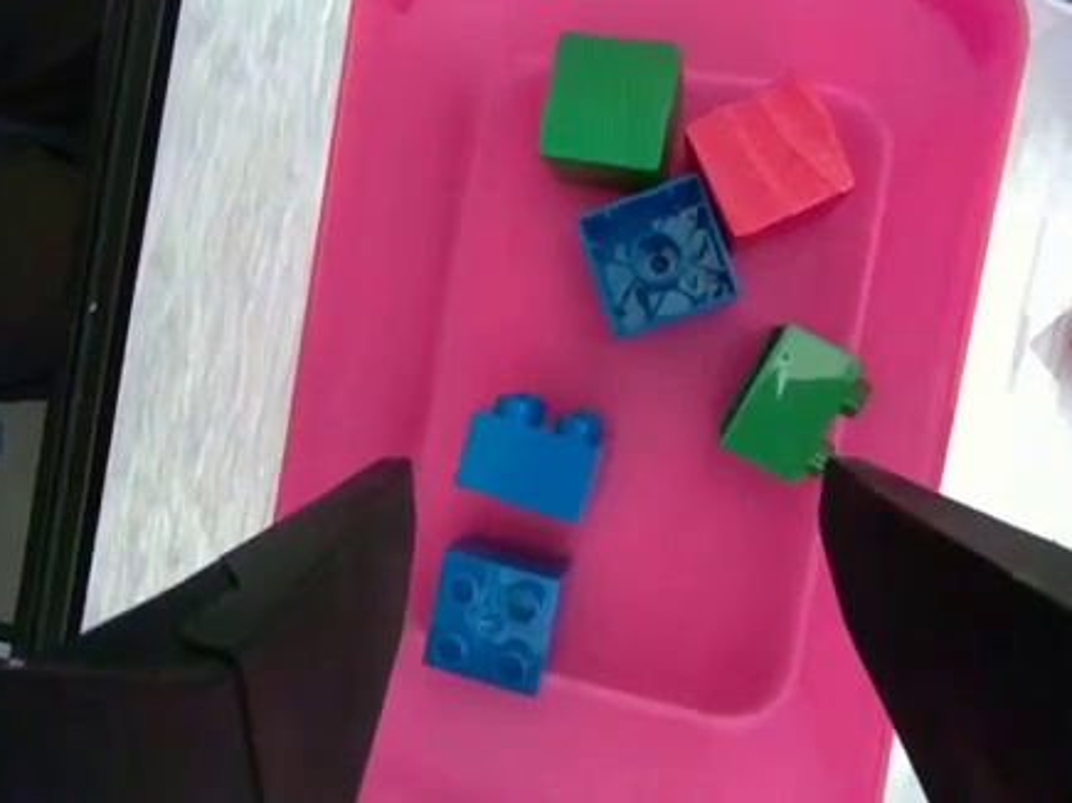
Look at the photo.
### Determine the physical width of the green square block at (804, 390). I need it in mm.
21 mm

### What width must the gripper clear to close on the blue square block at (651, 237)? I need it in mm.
33 mm

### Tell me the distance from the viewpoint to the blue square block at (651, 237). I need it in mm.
200 mm

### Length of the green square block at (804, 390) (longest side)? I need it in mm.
31 mm

